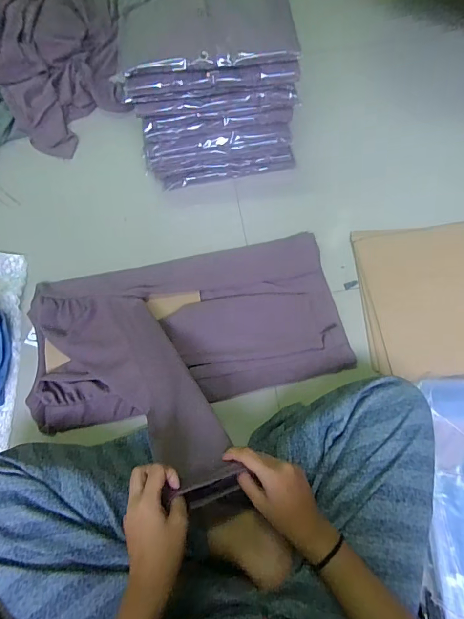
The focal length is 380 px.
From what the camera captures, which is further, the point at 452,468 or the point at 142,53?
the point at 142,53

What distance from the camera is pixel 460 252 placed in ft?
2.24

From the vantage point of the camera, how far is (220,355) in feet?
2.02

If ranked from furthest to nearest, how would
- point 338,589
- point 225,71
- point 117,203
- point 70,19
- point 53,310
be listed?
point 70,19 > point 117,203 > point 53,310 > point 225,71 > point 338,589

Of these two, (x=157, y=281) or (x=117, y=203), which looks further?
(x=117, y=203)

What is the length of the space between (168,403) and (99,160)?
0.57 m

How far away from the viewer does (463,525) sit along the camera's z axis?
0.50 m

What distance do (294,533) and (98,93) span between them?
914 millimetres

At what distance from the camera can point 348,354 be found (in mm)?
611

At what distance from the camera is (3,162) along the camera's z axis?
82.6cm

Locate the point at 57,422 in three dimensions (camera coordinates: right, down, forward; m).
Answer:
(-0.270, 0.176, 0.576)

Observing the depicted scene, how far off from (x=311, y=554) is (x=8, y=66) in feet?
3.48

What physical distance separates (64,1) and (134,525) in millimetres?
1094

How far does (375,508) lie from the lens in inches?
16.33

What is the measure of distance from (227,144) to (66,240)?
0.36 m

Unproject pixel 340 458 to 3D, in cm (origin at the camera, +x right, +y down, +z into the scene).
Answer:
(13.2, 18.3, 45.9)

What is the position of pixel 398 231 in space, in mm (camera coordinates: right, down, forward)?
(303, -141, 710)

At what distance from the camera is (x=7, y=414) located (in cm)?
60.0

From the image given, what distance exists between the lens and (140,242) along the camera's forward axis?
78.7 centimetres

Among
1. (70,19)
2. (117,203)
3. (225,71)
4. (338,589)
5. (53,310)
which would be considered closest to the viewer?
(338,589)

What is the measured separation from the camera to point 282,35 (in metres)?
0.59

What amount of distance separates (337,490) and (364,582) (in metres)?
0.10

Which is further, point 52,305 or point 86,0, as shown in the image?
point 86,0
